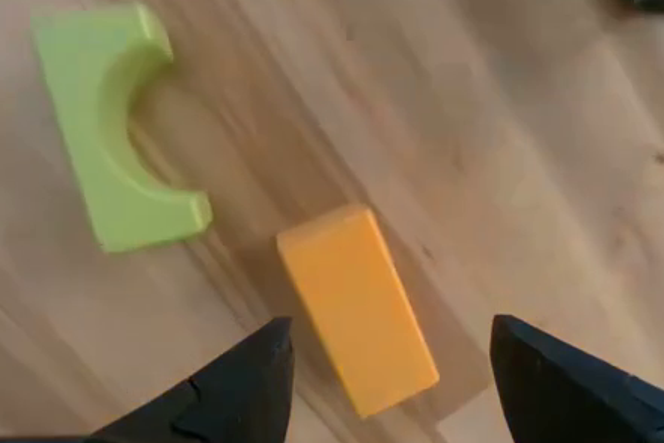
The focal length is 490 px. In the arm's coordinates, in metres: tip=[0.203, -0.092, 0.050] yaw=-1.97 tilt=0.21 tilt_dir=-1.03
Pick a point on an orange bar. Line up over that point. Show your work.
Orange bar: at (356, 308)
Where the gripper would land: (375, 297)
Offset right in the image ≈ -0.006 m
Offset up in the image ≈ -0.003 m
Image right, in the arm's axes = (cos(yaw), sin(yaw)) = (cos(-1.97), sin(-1.97)) = (-0.389, -0.921)
Image up, in the arm's axes = (-sin(yaw), cos(yaw)) = (0.921, -0.389)
Move = offset right × image right + offset up × image up = -0.006 × (-0.389, -0.921) + (-0.003) × (0.921, -0.389) = (0.000, 0.007) m
Target = tip + move = (0.203, -0.092) + (0.000, 0.007) = (0.203, -0.085) m
Distance to move = √(0.000² + 0.007²) = 0.007 m
Already lined up (within 0.02 m)? 0.007 < 0.02, so yes
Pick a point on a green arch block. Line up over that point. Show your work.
Green arch block: at (119, 128)
Where the gripper would land: (375, 297)
Offset right in the image ≈ -0.070 m
Offset up in the image ≈ 0.047 m
Image right, in the arm's axes = (cos(yaw), sin(yaw)) = (cos(-1.97), sin(-1.97)) = (-0.389, -0.921)
Image up, in the arm's axes = (-sin(yaw), cos(yaw)) = (0.921, -0.389)
Move = offset right × image right + offset up × image up = -0.070 × (-0.389, -0.921) + 0.047 × (0.921, -0.389) = (0.071, 0.046) m
Target = tip + move = (0.203, -0.092) + (0.071, 0.046) = (0.274, -0.046) m
Distance to move = √(0.071² + 0.046²) = 0.085 m
Already lined up (within 0.02 m)? 0.085 ≥ 0.02, so no
